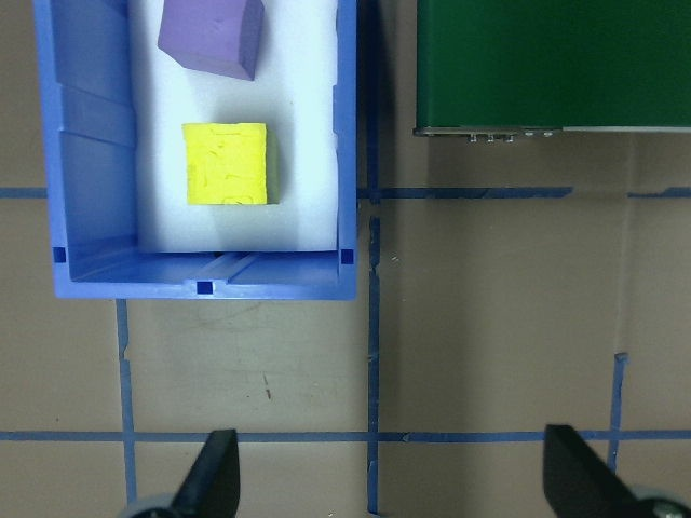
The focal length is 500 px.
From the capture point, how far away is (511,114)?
36.3cm

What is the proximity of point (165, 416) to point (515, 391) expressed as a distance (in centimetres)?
33.4

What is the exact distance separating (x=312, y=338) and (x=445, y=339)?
0.126 meters

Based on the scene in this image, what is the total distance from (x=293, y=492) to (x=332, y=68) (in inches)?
15.49

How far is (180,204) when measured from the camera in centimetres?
43.5

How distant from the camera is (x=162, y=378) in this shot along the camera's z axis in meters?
0.475

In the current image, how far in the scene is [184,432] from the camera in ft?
1.563

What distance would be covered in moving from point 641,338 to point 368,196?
29.2 cm

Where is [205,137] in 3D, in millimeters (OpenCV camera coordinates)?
(-111, -94, 384)

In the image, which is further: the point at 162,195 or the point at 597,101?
the point at 162,195

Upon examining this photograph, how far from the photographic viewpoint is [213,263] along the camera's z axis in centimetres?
40.8

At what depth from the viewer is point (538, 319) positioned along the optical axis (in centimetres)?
47.3

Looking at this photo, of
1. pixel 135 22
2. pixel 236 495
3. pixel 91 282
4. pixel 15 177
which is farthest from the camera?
pixel 15 177

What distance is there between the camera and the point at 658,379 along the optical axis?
0.475 meters

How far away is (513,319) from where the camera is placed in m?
0.473

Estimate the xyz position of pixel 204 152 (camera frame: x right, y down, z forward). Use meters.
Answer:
(-0.112, -0.083, 0.386)

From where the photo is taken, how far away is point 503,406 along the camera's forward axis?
1.559 feet

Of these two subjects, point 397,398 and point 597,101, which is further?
point 397,398

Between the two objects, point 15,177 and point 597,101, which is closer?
point 597,101

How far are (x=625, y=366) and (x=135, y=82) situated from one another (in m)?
0.515

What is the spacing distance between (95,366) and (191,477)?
1.365 feet

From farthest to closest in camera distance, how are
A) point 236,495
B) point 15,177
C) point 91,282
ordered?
point 15,177
point 91,282
point 236,495

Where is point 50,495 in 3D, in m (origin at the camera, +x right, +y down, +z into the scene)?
(-0.288, 0.228, 0.478)
